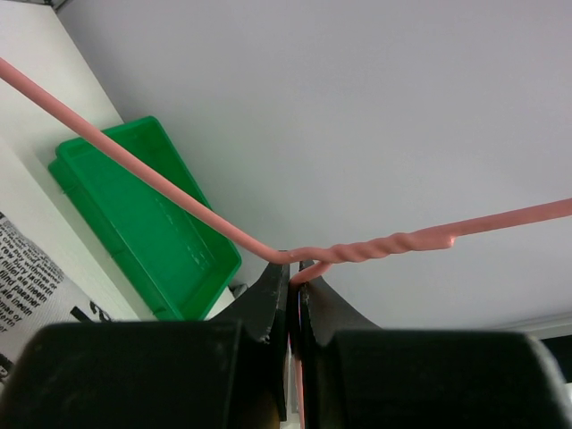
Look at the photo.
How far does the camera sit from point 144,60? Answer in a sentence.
Looking through the camera, point 144,60 is about 70.4 cm away.
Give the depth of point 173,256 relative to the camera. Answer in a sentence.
Along the camera's viewing axis, point 173,256 is 71.1 cm out.
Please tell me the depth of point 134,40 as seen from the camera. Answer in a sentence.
Point 134,40 sits 69.1 cm from the camera.
